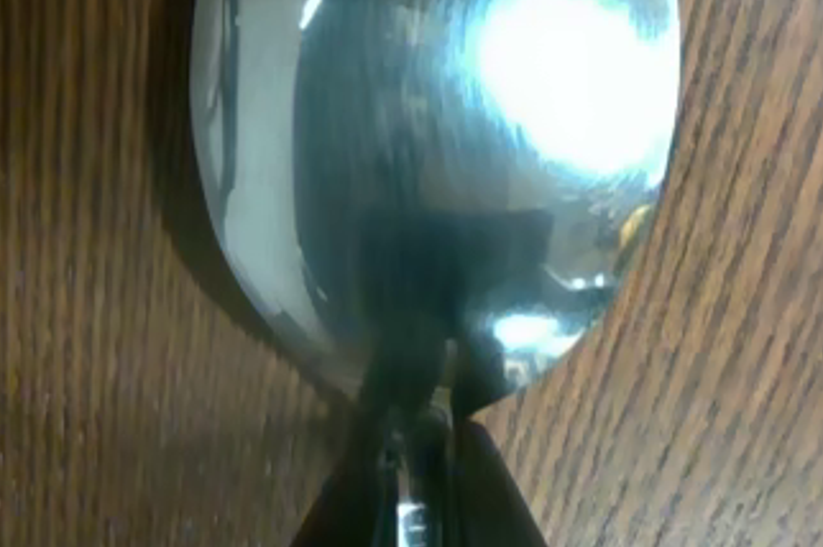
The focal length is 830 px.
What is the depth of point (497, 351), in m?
0.08
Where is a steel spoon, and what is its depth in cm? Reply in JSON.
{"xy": [438, 60], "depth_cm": 7.3}
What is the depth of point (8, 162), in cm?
8.5
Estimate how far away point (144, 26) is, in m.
0.08
